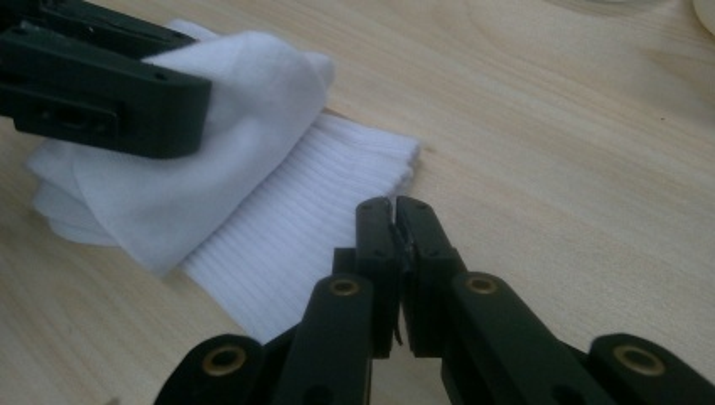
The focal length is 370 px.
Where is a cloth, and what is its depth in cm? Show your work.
Location: (279, 226)
Edges: (143, 265), (315, 53)
Size in pixels = √((315 − 143)² + (265 − 53)²) = 273 px
Actual size ≈ 8.9 cm
Depth = focal length × actual size / size in pixels = 370 × 8.9 / 273 = 12.1 cm
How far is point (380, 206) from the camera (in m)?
0.092
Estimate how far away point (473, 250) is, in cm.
12.3
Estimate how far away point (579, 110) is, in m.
0.129
